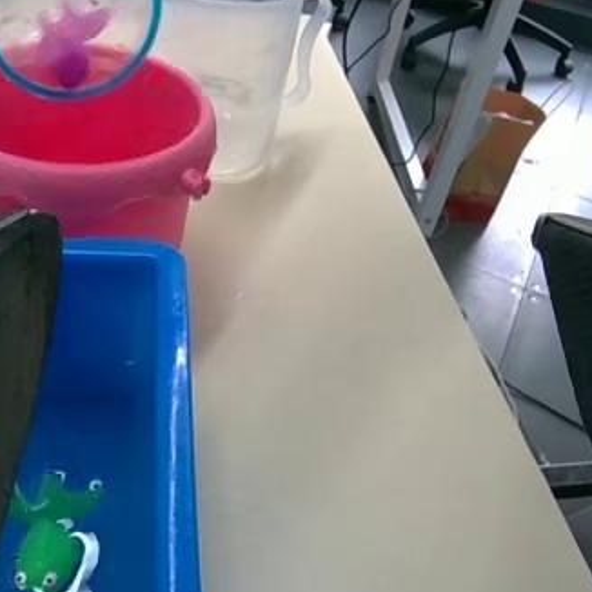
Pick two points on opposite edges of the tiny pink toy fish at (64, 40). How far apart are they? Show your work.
Actual span ~ 1.7 cm
Opposite edges: (42, 32), (86, 48)
Apparent span = sqrt((86 - 42)**2 + (48 - 32)**2) = 47 px
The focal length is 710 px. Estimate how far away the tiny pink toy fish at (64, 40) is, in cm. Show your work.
Depth = focal length * actual span / apparent span = 710 * 1.7 / 47 = 25.7 cm
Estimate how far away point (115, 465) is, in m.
0.243
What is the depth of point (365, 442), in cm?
28.9
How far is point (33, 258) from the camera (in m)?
0.086
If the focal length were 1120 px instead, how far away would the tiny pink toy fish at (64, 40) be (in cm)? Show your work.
Depth = focal length * actual span / apparent span = 1120 * 1.7 / 47 = 40.5 cm
